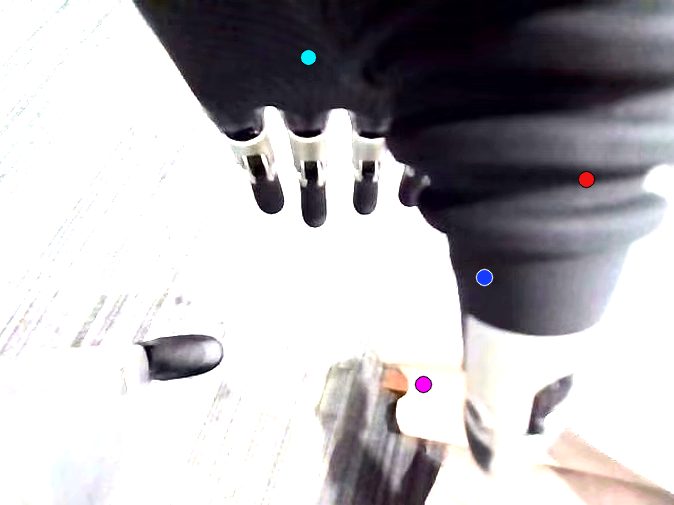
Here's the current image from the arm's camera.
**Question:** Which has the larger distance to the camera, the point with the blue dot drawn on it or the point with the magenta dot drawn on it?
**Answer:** The point with the magenta dot drawn on it

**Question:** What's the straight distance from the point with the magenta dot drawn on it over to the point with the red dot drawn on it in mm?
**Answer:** About 512 millimeters

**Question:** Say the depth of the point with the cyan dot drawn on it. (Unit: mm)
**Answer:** About 66 millimeters

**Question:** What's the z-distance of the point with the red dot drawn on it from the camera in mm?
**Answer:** About 51 millimeters

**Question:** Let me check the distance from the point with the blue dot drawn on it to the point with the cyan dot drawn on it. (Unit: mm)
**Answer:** About 58 millimeters

